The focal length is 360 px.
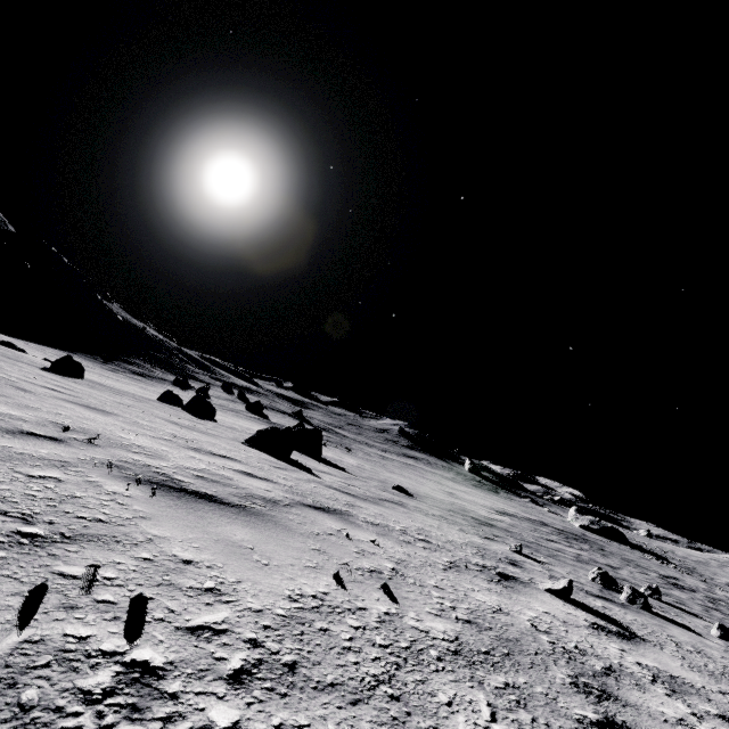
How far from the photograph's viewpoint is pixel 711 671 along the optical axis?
10.4ft

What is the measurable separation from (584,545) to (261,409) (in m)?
28.4

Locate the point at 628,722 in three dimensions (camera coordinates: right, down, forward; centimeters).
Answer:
(121, 165, 168)

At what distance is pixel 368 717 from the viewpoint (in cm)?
114

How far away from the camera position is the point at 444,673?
1547 millimetres

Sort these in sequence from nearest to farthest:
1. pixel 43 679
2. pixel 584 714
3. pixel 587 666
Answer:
pixel 43 679
pixel 584 714
pixel 587 666

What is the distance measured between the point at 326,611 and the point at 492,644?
3.34 feet

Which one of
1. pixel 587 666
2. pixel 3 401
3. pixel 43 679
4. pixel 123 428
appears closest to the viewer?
pixel 43 679

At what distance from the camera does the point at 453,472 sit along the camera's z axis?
70.3 m

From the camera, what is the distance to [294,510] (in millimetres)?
3561

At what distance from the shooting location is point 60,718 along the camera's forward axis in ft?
2.64

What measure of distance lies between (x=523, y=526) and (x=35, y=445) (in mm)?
20962

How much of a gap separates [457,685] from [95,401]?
7.45 m

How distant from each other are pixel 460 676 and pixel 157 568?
1388mm

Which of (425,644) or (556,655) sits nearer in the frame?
(425,644)

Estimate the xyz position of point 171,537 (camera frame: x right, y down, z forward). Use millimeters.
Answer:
(-1033, 923, 1950)

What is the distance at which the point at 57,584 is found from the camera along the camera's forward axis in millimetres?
1243

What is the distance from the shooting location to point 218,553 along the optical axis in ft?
6.42

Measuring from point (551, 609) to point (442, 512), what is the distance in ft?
24.6

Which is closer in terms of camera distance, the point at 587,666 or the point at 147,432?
the point at 587,666

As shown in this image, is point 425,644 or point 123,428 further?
point 123,428

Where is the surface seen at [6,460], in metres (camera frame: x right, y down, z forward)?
(-2.16, 0.58, 2.20)

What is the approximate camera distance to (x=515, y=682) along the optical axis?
5.52ft
